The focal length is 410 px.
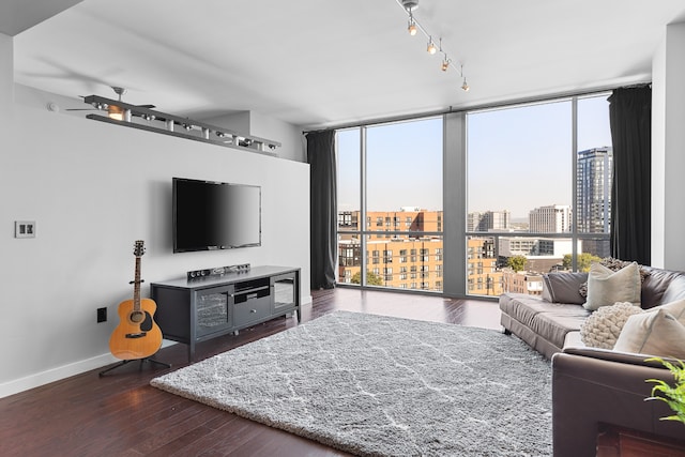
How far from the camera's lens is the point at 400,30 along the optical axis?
345 cm

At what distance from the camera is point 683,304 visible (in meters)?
1.67

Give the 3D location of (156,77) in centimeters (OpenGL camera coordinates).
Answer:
(-204, 166, -446)

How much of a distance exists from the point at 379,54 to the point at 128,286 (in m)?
3.12

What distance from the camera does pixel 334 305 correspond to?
5484 mm

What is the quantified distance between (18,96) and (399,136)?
16.4 ft

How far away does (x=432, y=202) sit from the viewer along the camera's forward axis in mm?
6254

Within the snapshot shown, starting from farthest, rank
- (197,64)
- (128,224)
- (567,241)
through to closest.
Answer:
(567,241) > (197,64) > (128,224)

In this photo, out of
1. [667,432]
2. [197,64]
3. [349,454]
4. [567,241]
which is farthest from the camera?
[567,241]

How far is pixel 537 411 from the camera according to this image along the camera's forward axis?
2326 mm

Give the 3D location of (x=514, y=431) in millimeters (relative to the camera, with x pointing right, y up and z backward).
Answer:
(893, -1057, -2109)

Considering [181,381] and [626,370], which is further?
[181,381]

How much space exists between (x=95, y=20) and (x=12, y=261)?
196cm

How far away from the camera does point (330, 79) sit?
15.2 ft

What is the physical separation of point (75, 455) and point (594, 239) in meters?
5.58

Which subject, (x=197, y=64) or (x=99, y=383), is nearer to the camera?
(x=99, y=383)

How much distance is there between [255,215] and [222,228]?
563mm

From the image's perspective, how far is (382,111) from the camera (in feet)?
19.8

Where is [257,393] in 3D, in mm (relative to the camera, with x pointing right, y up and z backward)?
(-551, -1067, -2625)

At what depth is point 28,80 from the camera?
455 centimetres

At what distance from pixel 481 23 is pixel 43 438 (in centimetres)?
406

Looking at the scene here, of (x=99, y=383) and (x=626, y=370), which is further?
(x=99, y=383)

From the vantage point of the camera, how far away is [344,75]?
4.49m
